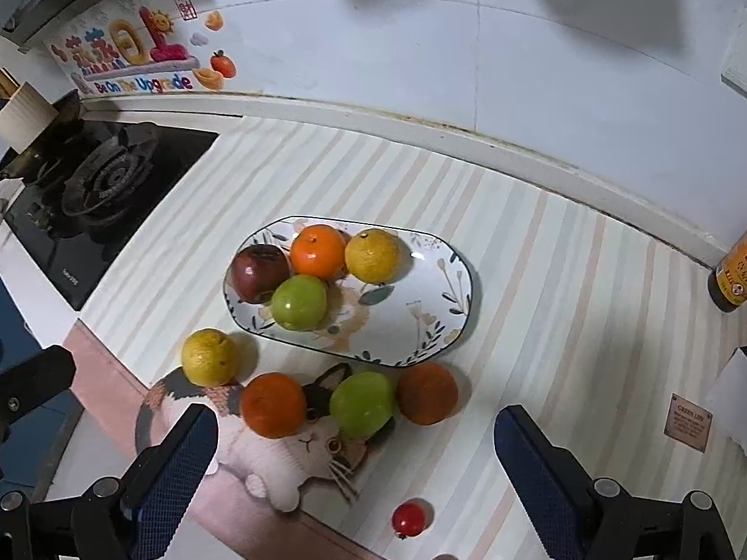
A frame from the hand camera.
Query: Ignore everything else; how wide is the dark red apple? Use inches.
Result: 2.5 in
Query: I want to know how far the gas stove located at [77, 211] is from the dark red apple located at [260, 266]. Use inches.
Result: 18.8 in
Query: Which one's further back, the dark red apple or the gas stove?
Result: the gas stove
Query: how far away is the oval patterned plate from the camera in this shot
Use inches.
Result: 15.2 in
